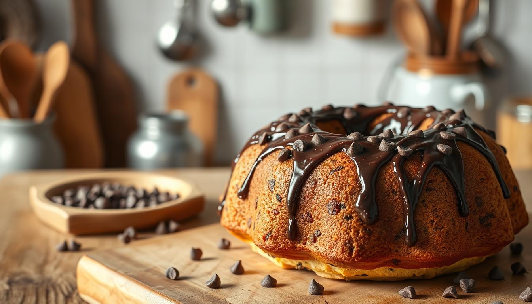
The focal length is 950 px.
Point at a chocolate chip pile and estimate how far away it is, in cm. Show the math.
Position in the image: (113, 197)
Endpoints: (51, 198), (179, 197)
Apparent size = √((179 - 51)² + (198 - 197)²) = 128 px
True size ≈ 13.6 cm
Distance = focal length × true size / apparent size = 950 × 13.6 / 128 = 100.9 cm
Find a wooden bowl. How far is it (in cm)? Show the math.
Position in the image: (114, 215)
Endpoints: (32, 208), (203, 198)
Apparent size = √((203 - 32)² + (208 - 198)²) = 171 px
True size ≈ 17.5 cm
Distance = focal length × true size / apparent size = 950 × 17.5 / 171 = 97.2 cm
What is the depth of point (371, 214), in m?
0.761
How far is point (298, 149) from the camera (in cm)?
79.3
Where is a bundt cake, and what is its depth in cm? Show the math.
Position in the image: (374, 192)
Endpoints: (227, 190), (519, 194)
Apparent size = √((519 - 227)² + (194 - 190)²) = 292 px
True size ≈ 24.1 cm
Distance = focal length × true size / apparent size = 950 × 24.1 / 292 = 78.4 cm
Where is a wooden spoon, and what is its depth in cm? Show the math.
Position in the image: (52, 77)
Endpoints: (40, 122), (62, 42)
Apparent size = √((62 - 40)² + (122 - 42)²) = 83 px
True size ≈ 11.7 cm
Distance = focal length × true size / apparent size = 950 × 11.7 / 83 = 133.9 cm
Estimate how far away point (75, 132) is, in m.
1.493
